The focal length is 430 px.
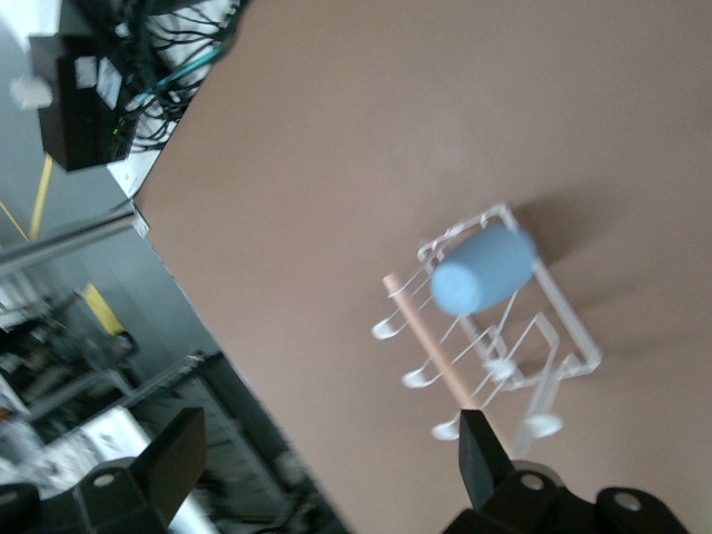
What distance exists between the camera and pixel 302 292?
0.77m

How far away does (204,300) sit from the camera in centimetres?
95.9

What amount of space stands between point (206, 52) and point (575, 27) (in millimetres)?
512

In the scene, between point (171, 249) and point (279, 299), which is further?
point (171, 249)

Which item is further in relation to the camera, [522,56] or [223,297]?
[223,297]

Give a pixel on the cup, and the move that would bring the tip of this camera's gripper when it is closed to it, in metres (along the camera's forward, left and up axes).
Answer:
(481, 270), offset (0.221, -0.119, 0.063)

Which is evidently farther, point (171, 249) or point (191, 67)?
point (171, 249)

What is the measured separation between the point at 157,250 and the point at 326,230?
1.668ft

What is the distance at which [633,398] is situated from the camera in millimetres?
518

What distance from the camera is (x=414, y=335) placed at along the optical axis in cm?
66.9

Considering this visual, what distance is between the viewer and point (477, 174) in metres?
0.51

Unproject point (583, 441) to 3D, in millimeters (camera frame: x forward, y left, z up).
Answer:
(581, -304, -230)

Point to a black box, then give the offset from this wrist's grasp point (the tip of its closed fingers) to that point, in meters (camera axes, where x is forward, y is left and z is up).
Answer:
(83, 79), offset (0.575, 0.467, 0.395)

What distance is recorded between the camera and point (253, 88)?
63.4 centimetres

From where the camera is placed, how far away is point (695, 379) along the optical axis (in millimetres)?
470

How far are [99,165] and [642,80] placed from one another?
2.997 feet

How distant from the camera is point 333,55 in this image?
21.36 inches

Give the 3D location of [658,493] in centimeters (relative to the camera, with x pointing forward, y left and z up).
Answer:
(55.3, -38.6, -28.6)

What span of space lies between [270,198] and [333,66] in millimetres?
243
